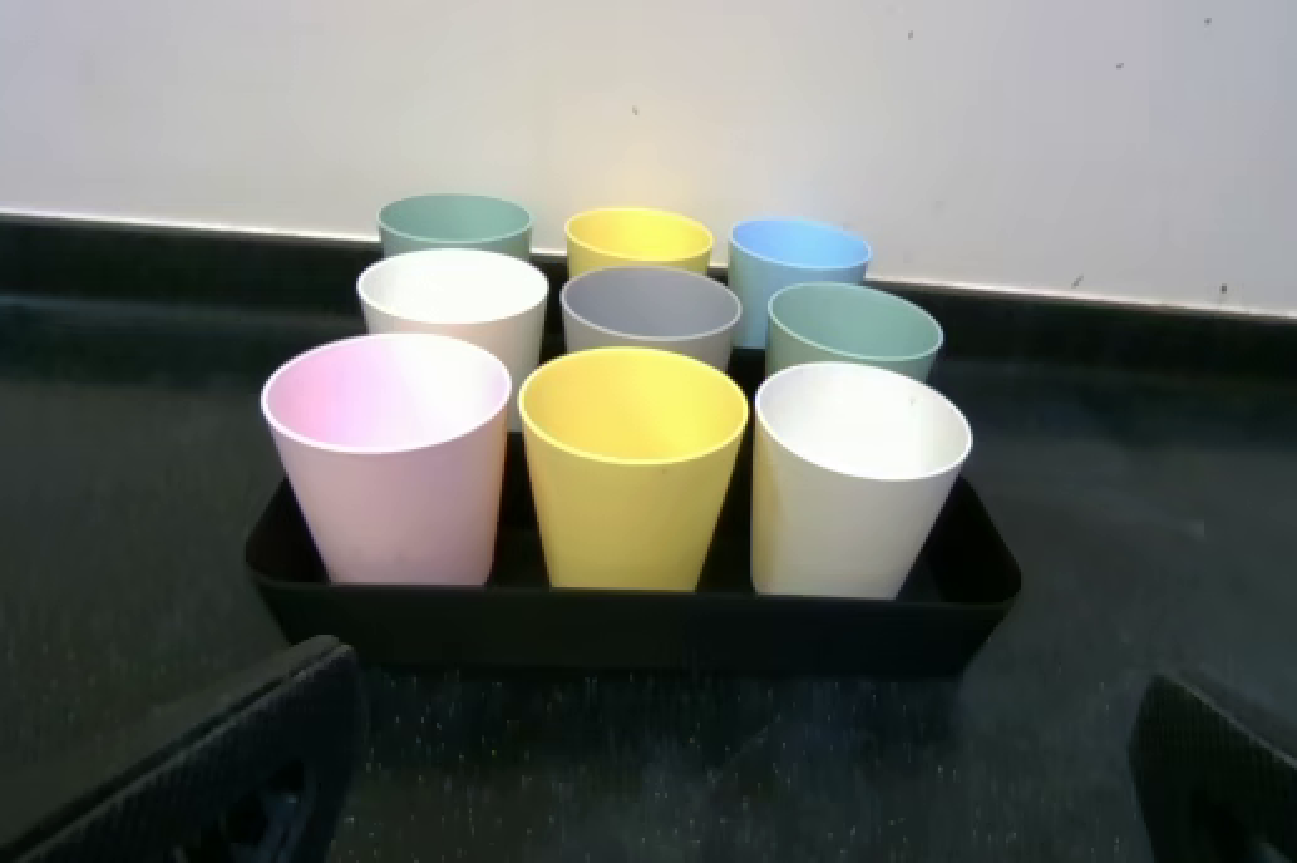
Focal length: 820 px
Need depth of the yellow cup at column 635, row 415 from the camera.
[A] 29cm
[B] 56cm

[A]

The yellow cup at column 635, row 415 — how wide is it in reality?
[A] 6cm
[B] 3cm

[A]

Need depth of the tray from the camera.
[A] 44cm
[B] 27cm

[B]

Work out how far the yellow cup at column 635, row 415 is from the tray at column 513, row 623.
[A] 8cm
[B] 4cm

[A]

